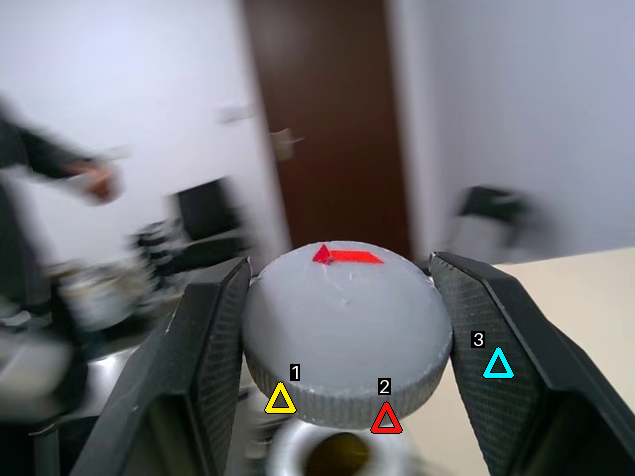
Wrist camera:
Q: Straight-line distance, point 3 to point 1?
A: 42 mm
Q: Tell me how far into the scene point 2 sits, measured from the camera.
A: 76 mm
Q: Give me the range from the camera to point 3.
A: 69 mm
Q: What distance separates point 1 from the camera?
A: 79 mm
